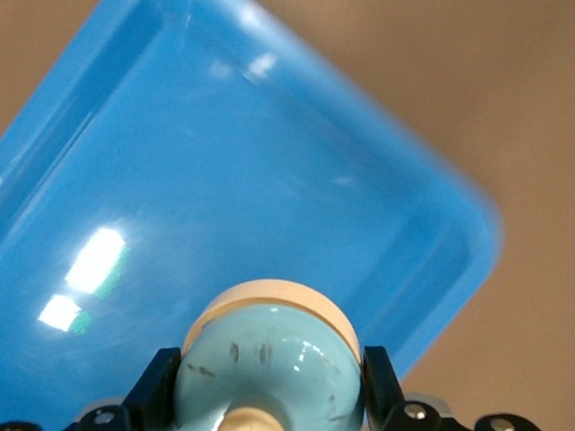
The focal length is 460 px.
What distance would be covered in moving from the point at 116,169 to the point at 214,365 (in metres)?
0.176

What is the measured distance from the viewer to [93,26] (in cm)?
22.4

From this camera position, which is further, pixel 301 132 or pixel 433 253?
pixel 433 253

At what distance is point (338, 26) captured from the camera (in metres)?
0.265

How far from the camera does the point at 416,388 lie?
0.325 metres

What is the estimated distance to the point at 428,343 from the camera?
279 millimetres

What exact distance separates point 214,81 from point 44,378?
0.707ft

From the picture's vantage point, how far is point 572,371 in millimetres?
333

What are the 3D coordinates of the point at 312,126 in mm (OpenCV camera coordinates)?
(15, -54, 274)

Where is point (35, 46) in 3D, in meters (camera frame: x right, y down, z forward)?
(-0.141, -0.095, 0.253)

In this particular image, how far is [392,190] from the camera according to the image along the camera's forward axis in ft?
0.943

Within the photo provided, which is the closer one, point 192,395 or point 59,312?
point 192,395

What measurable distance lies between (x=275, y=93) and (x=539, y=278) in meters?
0.222

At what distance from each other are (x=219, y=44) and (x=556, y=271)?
0.894 feet

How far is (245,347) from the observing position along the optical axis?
0.128 m

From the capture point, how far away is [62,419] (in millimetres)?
302

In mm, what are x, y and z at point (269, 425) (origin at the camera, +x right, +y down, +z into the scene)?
(-4, 54, 118)

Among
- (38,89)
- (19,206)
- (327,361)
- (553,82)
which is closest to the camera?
(327,361)

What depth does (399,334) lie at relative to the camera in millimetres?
288

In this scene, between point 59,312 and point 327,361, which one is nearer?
point 327,361

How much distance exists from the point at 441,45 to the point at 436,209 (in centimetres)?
10.1

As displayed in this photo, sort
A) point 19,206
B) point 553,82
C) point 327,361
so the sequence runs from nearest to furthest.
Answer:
point 327,361 → point 19,206 → point 553,82
